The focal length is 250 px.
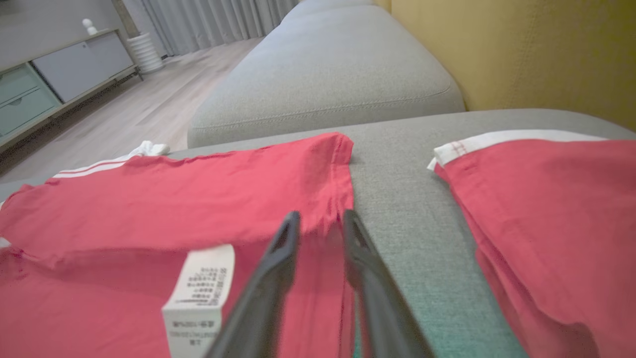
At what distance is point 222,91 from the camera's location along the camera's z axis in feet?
1.76

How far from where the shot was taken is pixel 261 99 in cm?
46.8

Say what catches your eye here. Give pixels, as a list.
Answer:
- label (198, 288)

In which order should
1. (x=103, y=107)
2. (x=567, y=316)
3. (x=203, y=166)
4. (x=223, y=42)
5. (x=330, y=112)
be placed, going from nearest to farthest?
(x=567, y=316), (x=203, y=166), (x=330, y=112), (x=103, y=107), (x=223, y=42)

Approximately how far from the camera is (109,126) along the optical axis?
1.63 m

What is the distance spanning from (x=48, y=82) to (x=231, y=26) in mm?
2116

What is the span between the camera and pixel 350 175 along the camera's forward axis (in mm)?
206

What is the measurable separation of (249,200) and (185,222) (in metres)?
0.05

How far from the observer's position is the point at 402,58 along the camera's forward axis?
0.49 meters

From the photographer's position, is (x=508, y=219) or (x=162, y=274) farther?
(x=162, y=274)

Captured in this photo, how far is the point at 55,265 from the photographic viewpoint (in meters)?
0.17

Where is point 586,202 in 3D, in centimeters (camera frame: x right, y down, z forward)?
(13.1, 0.2, 11.4)

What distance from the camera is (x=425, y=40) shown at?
0.65 meters

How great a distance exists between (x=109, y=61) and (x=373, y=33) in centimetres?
260.5

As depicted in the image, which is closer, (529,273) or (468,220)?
(529,273)

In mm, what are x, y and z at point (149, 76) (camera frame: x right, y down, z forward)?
(-1793, -1293, 2538)

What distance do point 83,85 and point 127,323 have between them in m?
2.67

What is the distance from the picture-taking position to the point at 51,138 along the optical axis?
5.593ft
